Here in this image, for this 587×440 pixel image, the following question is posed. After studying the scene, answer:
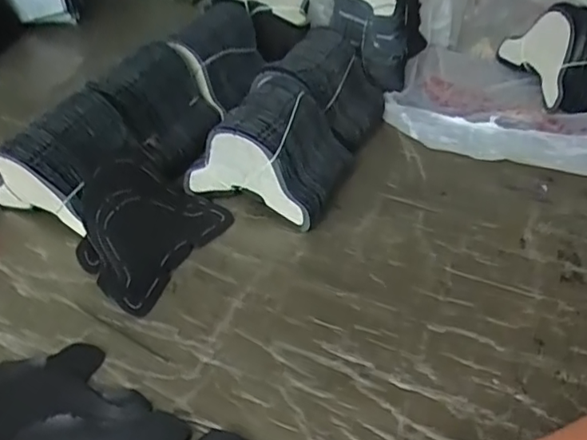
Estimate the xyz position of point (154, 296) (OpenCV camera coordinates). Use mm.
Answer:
(-113, 63, 472)

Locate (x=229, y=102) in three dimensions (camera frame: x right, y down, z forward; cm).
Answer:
(-7.0, -12.9, 63.7)

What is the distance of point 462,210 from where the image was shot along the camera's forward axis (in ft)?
1.732

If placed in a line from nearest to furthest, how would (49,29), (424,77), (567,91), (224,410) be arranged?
(224,410)
(567,91)
(424,77)
(49,29)

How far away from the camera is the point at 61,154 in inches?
19.26

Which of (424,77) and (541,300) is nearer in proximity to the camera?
(541,300)

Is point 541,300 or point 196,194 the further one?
point 196,194

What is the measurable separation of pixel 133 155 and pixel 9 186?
0.115 m

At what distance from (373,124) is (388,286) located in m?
0.220

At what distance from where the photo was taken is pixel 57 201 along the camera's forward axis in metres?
0.502

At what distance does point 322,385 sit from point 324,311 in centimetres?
6.5

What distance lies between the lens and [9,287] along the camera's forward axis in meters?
0.485

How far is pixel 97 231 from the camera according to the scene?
491 mm

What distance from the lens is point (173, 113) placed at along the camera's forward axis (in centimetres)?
57.7

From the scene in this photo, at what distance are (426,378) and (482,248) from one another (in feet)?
0.475

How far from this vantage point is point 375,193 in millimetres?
559

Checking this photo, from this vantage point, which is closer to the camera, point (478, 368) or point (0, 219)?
point (478, 368)

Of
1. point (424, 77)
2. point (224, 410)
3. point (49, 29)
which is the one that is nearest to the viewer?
point (224, 410)

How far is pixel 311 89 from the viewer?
54.2cm

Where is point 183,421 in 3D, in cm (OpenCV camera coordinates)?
(-7.4, 13.5, 38.9)

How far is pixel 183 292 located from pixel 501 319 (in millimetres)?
252

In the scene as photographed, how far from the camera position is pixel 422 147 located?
604mm

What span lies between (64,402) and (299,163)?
0.874 feet
